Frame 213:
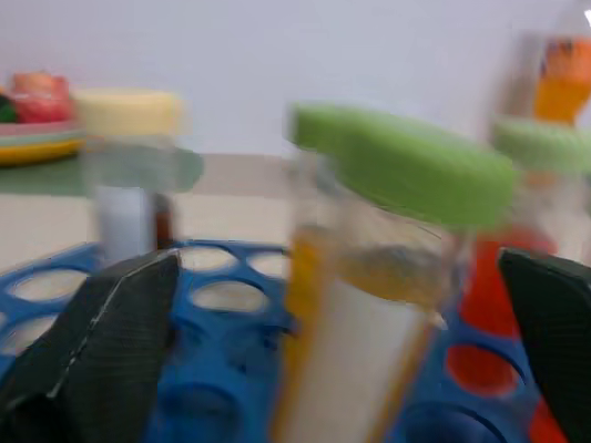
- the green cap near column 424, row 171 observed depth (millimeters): 81
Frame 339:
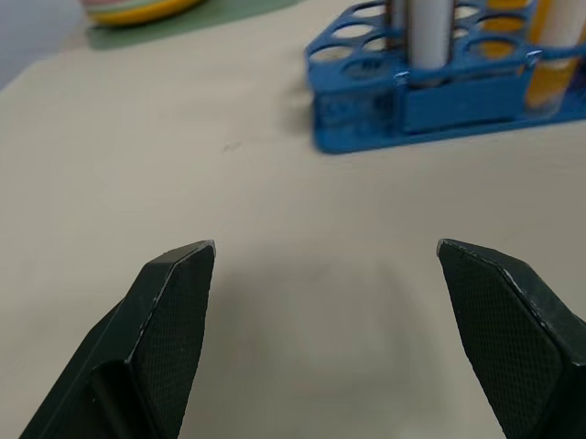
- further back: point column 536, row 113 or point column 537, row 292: point column 536, row 113
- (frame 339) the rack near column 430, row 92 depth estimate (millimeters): 199
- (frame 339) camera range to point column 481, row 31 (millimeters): 212
